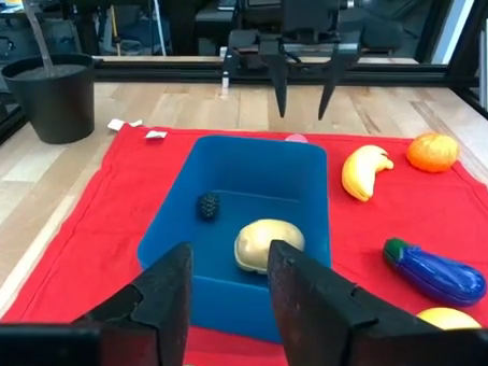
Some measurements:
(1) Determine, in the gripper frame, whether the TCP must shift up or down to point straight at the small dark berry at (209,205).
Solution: down
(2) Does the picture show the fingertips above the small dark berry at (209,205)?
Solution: no
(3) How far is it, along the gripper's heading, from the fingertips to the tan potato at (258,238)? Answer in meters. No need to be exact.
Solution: 0.16 meters
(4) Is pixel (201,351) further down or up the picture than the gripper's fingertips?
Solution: down
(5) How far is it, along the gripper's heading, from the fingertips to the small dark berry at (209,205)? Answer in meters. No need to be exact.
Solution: 0.23 meters
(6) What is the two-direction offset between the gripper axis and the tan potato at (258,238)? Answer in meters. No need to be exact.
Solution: right 0.04 meters and down 0.07 meters
